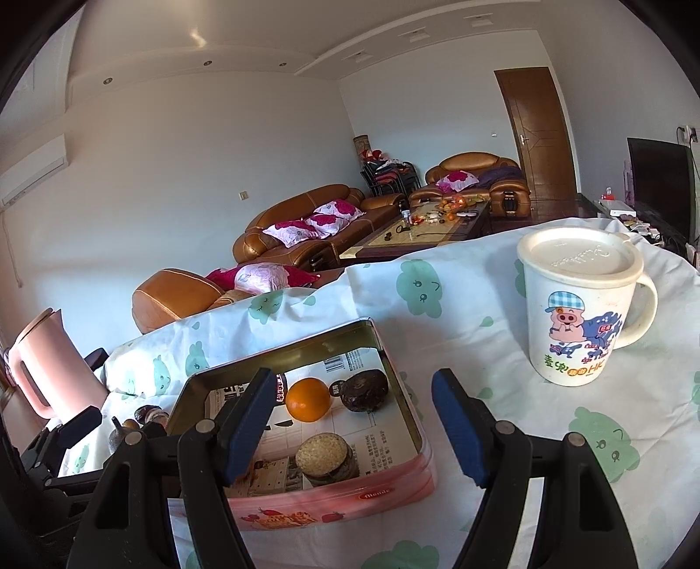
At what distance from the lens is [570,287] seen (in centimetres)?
11.4

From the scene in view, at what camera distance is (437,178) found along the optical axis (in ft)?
11.299

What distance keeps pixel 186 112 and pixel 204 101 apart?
0.280m

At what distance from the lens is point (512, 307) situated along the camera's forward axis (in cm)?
22.5

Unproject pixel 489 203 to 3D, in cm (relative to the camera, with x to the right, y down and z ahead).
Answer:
(118.4, -85.2, 201.2)

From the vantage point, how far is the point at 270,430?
20.8cm

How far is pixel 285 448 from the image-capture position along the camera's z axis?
0.187m

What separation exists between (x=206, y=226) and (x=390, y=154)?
10.413 ft

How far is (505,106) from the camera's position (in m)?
2.681

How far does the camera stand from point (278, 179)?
9.779 feet

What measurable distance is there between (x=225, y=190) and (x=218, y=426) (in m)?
2.970

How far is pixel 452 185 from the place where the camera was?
3.027m

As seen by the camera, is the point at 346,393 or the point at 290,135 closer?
the point at 346,393

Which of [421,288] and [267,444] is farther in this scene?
[421,288]

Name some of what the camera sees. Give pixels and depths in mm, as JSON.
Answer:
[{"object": "dark fruit", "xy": [364, 390], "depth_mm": 191}, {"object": "lidded mug", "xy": [578, 307], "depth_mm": 115}]

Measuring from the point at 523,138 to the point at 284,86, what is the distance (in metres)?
3.568

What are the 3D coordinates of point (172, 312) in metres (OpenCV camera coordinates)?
(-0.833, 0.048, 1.039)

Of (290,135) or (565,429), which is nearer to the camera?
(565,429)
